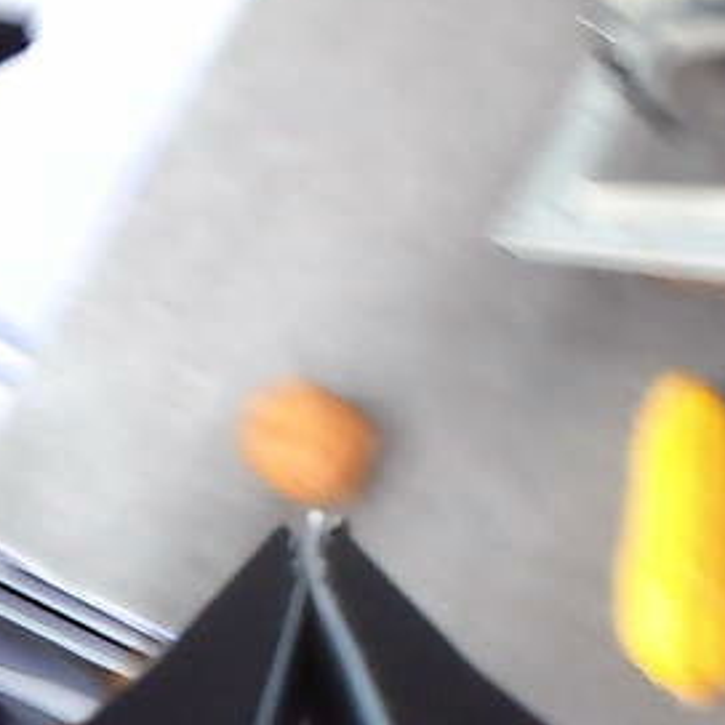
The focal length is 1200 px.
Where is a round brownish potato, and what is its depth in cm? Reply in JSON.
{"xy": [307, 441], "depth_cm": 64.1}
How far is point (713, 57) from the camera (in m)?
0.659
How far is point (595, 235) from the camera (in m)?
0.596
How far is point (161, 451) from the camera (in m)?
0.817
